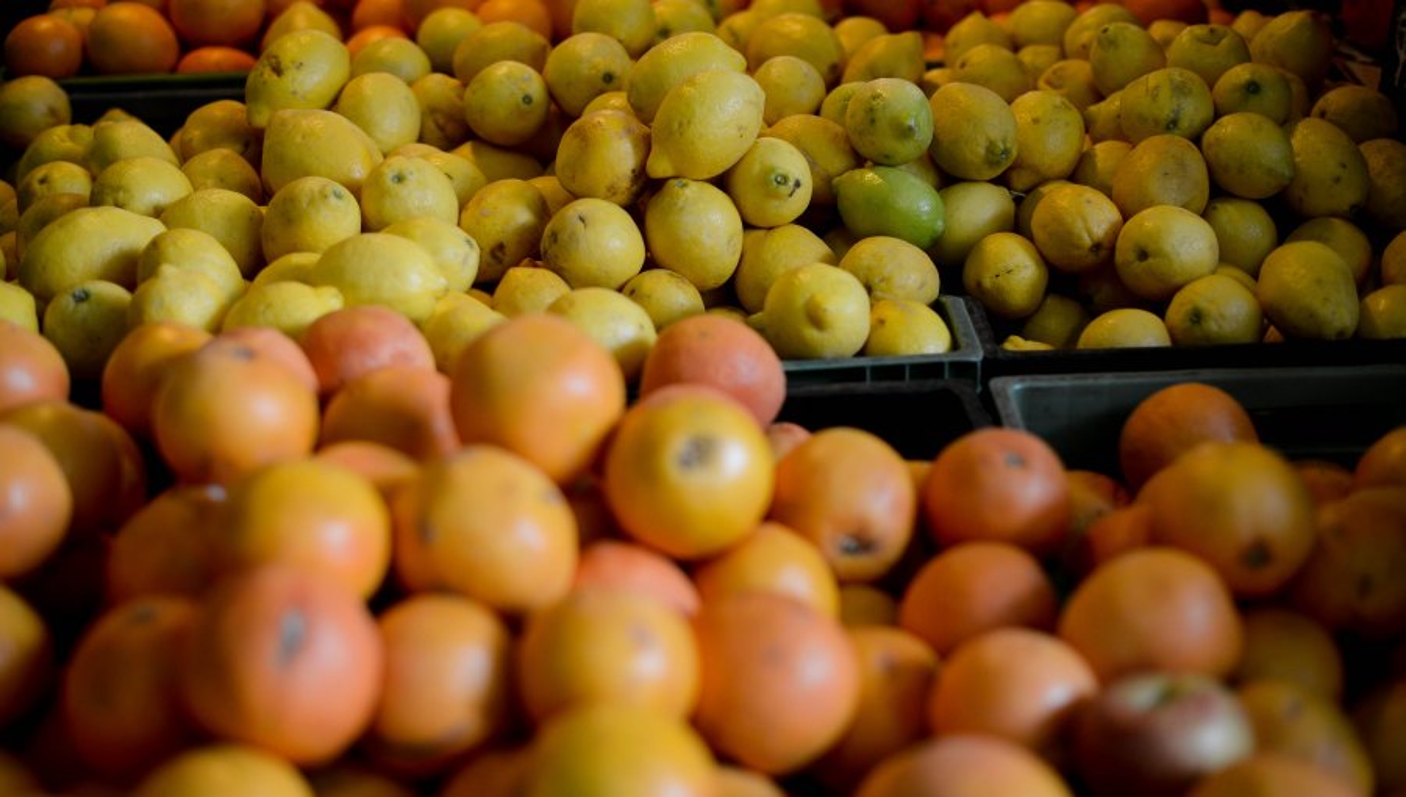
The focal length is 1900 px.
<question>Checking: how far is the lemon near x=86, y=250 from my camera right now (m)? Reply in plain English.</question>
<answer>Its depth is about 1.20 metres.</answer>
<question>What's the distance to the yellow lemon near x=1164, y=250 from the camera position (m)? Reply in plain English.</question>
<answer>Looks like 1.26 metres.</answer>
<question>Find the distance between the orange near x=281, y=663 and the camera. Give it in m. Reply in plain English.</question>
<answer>0.79 metres from the camera.</answer>
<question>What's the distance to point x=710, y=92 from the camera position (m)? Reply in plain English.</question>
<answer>Around 1.24 metres.</answer>
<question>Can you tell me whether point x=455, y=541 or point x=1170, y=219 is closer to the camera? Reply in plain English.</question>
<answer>It's point x=455, y=541.</answer>
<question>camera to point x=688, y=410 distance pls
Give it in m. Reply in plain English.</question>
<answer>That's 0.89 metres.</answer>
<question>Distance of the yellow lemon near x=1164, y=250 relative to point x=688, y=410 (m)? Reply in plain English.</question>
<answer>Around 0.49 metres, point to point.</answer>
